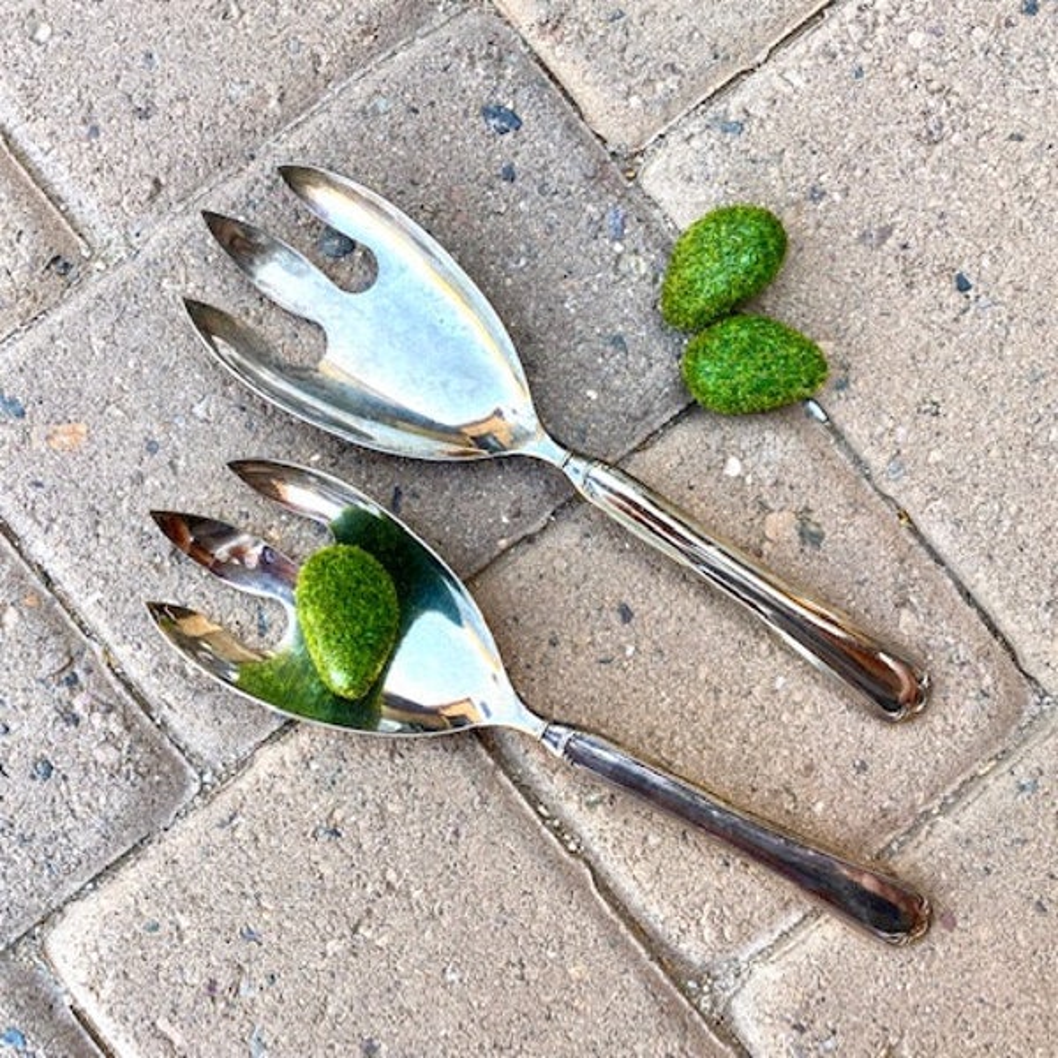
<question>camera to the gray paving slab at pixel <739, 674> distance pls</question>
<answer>26.9 inches</answer>
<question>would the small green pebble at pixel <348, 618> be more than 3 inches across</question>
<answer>no</answer>
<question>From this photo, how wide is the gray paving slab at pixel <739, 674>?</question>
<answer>5.6 inches</answer>
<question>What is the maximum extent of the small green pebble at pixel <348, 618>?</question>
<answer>1.7 inches</answer>
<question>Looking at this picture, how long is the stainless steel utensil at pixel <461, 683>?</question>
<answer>10.0 inches</answer>
